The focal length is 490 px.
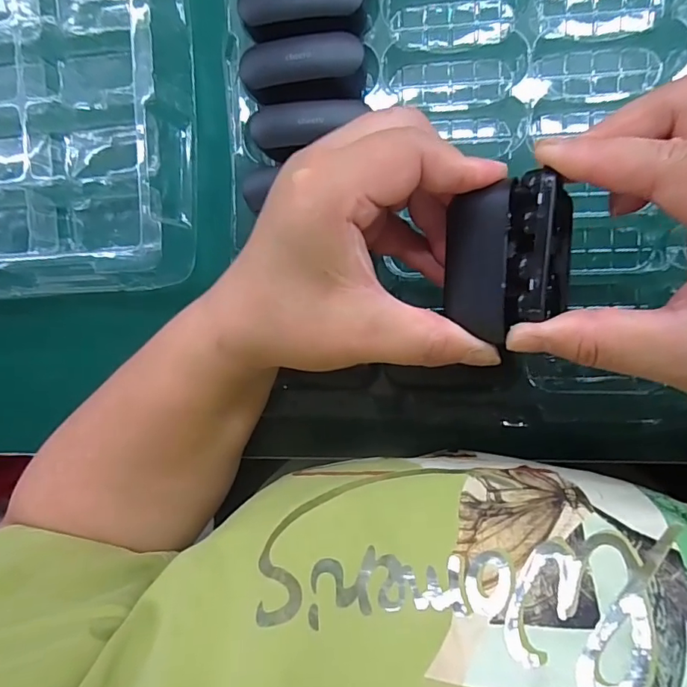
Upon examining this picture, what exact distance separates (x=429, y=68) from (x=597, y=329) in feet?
0.62

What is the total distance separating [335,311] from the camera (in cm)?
19.1

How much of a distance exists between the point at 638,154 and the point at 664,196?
0.052ft

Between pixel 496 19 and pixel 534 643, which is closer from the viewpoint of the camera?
pixel 534 643

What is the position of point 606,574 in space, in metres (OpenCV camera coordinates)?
(0.100, 0.088, 0.188)

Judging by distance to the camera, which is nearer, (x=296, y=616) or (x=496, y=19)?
(x=296, y=616)

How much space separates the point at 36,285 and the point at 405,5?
0.906 ft

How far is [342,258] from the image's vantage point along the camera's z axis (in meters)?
0.18

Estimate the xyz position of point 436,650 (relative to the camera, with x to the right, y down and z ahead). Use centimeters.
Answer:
(3.4, 11.4, 18.3)

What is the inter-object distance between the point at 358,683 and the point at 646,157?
0.20 metres

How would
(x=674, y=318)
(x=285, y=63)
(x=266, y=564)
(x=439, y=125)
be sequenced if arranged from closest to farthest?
(x=674, y=318)
(x=266, y=564)
(x=285, y=63)
(x=439, y=125)

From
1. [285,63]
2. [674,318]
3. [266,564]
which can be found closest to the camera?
[674,318]

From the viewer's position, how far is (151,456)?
236mm

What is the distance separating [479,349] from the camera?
203 millimetres

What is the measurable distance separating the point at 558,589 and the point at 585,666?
0.03 metres

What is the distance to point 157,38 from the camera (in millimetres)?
301

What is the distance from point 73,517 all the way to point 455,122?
0.971 feet

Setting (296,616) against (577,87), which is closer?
(296,616)

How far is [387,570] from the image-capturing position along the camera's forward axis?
202 millimetres

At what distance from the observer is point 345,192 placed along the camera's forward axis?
6.84 inches

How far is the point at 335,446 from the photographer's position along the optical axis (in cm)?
37.1

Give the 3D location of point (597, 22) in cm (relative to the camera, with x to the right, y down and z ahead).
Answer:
(13.8, -17.4, 26.8)

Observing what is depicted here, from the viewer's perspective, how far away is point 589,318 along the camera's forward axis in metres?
0.18
